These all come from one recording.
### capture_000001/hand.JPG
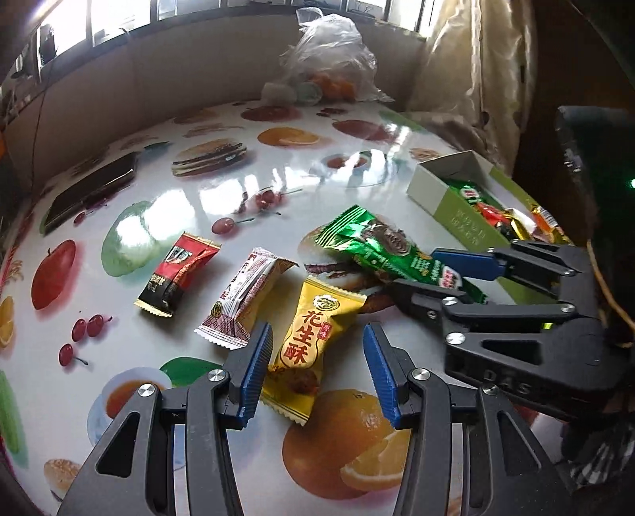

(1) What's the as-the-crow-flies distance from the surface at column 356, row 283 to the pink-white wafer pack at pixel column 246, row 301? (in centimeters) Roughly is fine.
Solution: 7
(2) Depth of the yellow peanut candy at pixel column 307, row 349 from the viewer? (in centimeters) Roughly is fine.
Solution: 11
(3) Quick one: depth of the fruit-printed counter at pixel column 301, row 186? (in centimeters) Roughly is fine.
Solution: 22
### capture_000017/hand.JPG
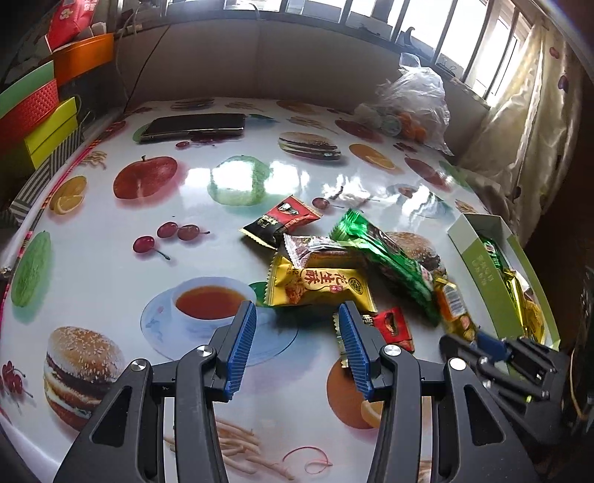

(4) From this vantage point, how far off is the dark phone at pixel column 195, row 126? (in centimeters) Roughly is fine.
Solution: 28
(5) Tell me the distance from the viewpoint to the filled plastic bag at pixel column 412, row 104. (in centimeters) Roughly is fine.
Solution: 36
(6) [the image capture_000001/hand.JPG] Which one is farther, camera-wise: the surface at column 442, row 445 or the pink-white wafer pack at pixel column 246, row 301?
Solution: pink-white wafer pack at pixel column 246, row 301
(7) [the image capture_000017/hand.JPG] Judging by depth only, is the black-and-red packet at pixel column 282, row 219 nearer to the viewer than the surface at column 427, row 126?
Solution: Yes
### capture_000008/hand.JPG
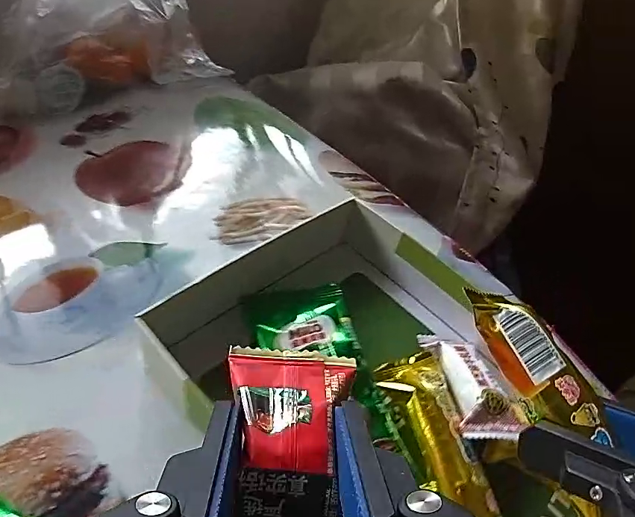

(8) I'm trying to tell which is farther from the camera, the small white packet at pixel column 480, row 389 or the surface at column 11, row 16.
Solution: surface at column 11, row 16
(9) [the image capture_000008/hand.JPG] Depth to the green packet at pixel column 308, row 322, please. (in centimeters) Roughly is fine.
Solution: 23
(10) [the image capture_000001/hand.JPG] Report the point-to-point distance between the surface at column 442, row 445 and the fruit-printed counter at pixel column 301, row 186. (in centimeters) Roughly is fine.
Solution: 22
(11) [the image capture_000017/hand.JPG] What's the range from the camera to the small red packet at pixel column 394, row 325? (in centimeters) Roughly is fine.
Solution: 15
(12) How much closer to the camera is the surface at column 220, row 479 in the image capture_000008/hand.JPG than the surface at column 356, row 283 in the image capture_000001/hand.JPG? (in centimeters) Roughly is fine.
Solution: 8
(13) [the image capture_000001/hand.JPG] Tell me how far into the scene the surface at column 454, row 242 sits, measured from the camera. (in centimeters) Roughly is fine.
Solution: 20
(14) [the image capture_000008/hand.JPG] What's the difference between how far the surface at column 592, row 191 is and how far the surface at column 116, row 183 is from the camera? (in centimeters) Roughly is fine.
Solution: 44
